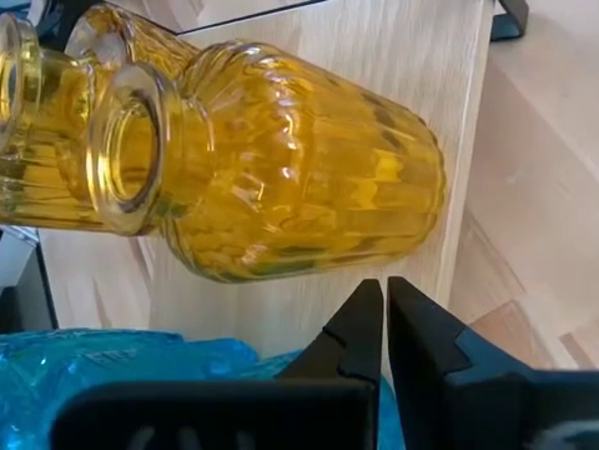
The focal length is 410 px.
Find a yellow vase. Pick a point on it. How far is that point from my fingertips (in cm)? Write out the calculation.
Where the fingertips would meet: at (383, 293), depth ≈ 10.9 cm
Yellow vase: at (278, 168), depth ≈ 8.2 cm
Forward = object depth − fingertip depth = 8.2 − 10.9 = -2.7 cm
Right of the fingertips ≈ -2.4 cm
Down from the fingertips ≈ -3.0 cm
Total distance = √(forward² + right² + down²) = √((-2.7)² + (-2.4)² + (-3.0)²) = 4.7 cm
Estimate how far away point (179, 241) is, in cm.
9.2
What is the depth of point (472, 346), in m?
0.067
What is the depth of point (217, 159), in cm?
8.3
